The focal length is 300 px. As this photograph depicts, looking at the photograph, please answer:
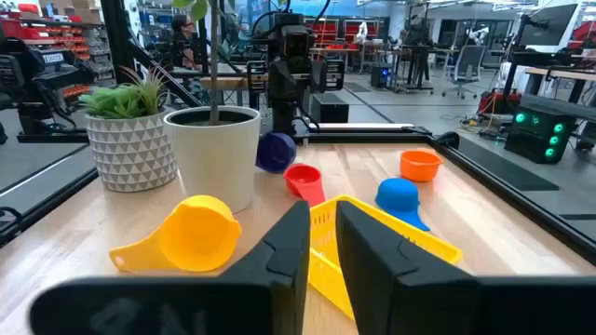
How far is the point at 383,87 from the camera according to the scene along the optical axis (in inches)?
231.14

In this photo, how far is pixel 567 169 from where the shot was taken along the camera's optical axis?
2.859 metres

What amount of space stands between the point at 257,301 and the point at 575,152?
450.1 cm

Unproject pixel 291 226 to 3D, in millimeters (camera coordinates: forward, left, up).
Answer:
(86, 2, -17)

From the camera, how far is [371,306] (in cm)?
7.7

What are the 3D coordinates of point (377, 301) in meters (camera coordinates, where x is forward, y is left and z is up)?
(0.073, -0.019, -0.033)

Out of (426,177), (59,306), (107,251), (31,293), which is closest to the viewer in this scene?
(59,306)

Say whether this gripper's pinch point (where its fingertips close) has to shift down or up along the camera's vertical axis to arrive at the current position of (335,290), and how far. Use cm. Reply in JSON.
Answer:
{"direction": "down", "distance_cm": 9.8}

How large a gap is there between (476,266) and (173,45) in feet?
8.467

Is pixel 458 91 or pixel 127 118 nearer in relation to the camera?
pixel 127 118

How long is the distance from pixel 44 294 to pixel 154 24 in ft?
14.160

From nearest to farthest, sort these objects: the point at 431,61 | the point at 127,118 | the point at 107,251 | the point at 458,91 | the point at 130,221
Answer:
the point at 107,251
the point at 130,221
the point at 127,118
the point at 458,91
the point at 431,61

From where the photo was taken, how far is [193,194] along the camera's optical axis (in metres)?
0.437

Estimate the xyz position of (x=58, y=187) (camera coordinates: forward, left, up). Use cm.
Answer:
(50.9, 41.0, -3.6)

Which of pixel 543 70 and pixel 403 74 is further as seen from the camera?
pixel 403 74

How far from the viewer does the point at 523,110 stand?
129.33 inches

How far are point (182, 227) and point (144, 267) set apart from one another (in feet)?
0.223

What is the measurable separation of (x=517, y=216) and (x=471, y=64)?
606.8 cm

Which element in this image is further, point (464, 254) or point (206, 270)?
point (464, 254)

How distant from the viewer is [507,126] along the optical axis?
383.0 cm

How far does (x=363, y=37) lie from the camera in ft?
17.837

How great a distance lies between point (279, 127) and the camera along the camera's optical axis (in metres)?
0.732

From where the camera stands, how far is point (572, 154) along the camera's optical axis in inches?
128.28

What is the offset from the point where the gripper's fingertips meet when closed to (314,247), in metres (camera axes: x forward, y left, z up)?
(0.254, -0.007, -0.078)

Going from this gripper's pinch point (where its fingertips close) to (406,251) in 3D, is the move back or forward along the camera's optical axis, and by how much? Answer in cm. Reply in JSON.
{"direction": "back", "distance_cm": 3.8}

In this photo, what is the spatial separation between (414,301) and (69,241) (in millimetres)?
457

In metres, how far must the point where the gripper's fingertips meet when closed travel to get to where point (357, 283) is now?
0.027
